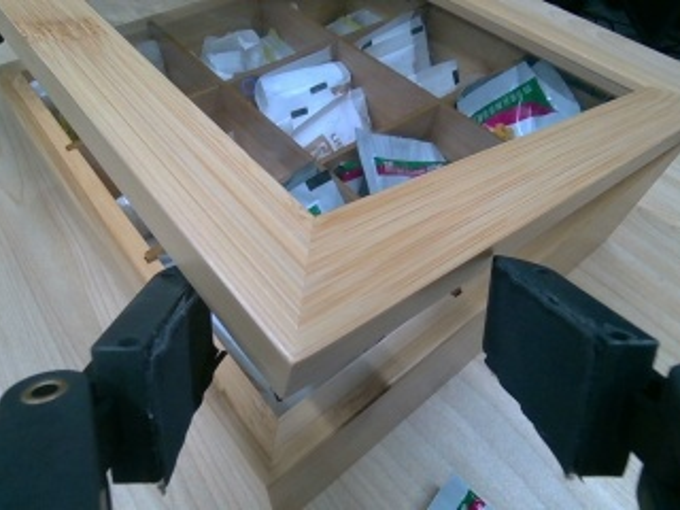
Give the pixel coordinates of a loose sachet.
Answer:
(455, 498)

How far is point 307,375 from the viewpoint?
2.93 inches

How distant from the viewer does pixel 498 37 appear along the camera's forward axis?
0.251 m

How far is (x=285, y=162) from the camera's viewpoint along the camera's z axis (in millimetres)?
190

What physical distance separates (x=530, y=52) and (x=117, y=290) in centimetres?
24.2

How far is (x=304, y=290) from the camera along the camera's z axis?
3.09 inches

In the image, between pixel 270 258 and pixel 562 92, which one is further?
pixel 562 92

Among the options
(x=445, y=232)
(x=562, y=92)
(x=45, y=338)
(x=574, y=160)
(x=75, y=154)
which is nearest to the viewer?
(x=445, y=232)

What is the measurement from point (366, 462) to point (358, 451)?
21 mm

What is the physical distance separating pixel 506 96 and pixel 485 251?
0.160 meters

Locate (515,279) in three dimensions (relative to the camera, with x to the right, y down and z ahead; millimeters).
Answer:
(32, 4, 87)

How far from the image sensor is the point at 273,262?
0.081 meters

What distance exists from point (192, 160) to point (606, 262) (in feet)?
0.784

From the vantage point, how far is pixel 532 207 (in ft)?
0.358

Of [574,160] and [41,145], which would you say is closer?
[574,160]

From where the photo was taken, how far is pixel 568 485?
18.6 centimetres

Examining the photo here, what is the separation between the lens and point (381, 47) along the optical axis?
0.826ft

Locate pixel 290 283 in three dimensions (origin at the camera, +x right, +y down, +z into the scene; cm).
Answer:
(-0.9, 0.5, 7.9)
